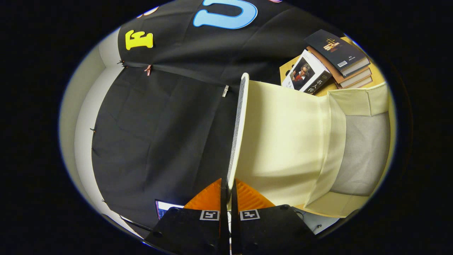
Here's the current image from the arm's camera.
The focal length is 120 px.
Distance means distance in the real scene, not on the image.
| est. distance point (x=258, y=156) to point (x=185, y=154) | 68 cm |
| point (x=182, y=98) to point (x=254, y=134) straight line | 75 cm |
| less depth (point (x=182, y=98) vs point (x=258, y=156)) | point (x=258, y=156) |
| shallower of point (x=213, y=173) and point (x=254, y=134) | point (x=254, y=134) |
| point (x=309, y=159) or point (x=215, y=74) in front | point (x=309, y=159) |
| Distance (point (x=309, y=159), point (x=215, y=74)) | 84 cm |
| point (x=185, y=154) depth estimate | 74 cm |
